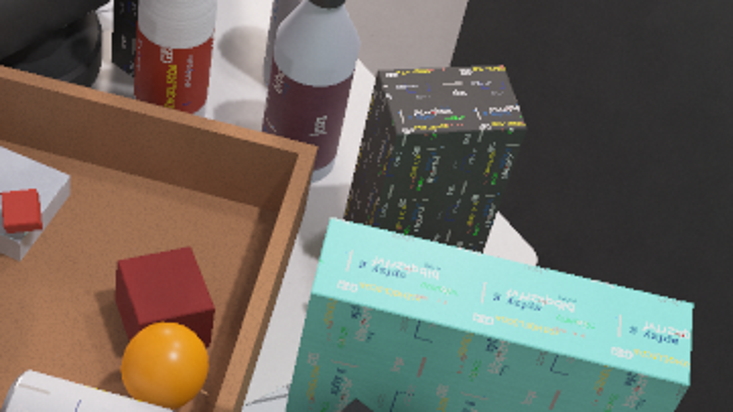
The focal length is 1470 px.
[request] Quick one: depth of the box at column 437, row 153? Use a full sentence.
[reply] The camera is separated from the box at column 437, row 153 by 104 centimetres.
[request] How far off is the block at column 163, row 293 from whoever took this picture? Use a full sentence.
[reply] In this image, the depth of the block at column 163, row 293 is roughly 104 centimetres.
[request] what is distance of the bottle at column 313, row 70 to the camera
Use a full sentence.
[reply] From the lens, the bottle at column 313, row 70 is about 110 centimetres away.
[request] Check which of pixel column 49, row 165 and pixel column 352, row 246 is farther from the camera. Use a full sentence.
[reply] Depth comparison of pixel column 49, row 165 and pixel column 352, row 246: the farther is pixel column 49, row 165.
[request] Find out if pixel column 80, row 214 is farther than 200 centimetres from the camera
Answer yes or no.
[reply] no
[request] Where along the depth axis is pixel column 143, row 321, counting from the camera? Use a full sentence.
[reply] The depth of pixel column 143, row 321 is 102 centimetres.
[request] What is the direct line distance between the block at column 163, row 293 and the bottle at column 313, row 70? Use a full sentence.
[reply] In the real scene, the block at column 163, row 293 and the bottle at column 313, row 70 are separated by 20 centimetres, point to point.
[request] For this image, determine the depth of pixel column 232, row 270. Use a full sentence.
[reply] From where the picture was taken, pixel column 232, row 270 is about 112 centimetres away.
